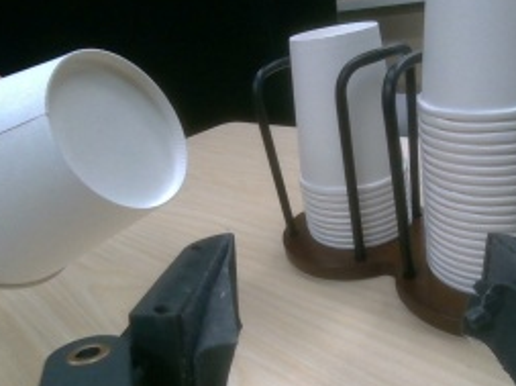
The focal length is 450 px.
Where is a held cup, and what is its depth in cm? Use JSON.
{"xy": [21, 195], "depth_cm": 13.5}
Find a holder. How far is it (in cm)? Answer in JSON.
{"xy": [347, 258], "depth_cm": 29.1}
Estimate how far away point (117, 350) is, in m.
0.065
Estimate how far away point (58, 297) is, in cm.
33.7
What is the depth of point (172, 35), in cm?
132.8
